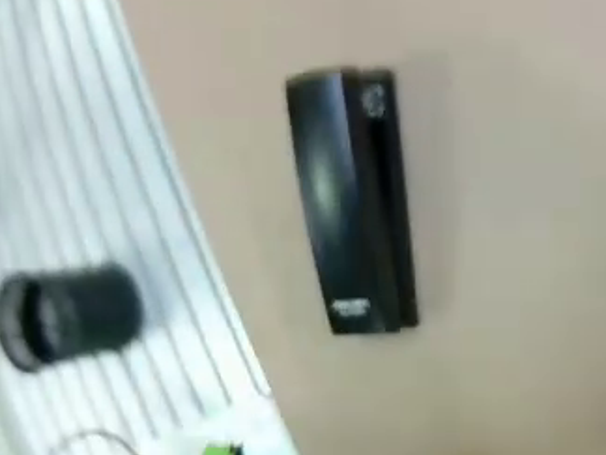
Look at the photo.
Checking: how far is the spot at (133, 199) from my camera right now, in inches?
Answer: About 22.3 inches from the camera.
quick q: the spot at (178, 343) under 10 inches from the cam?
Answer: no
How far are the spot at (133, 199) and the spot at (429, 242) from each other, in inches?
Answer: About 13.2 inches apart.
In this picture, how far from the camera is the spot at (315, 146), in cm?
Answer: Around 27.4 centimetres.
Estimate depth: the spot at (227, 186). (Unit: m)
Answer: It's 0.353 metres away.
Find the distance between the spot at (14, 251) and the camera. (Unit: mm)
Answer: Around 642 millimetres.
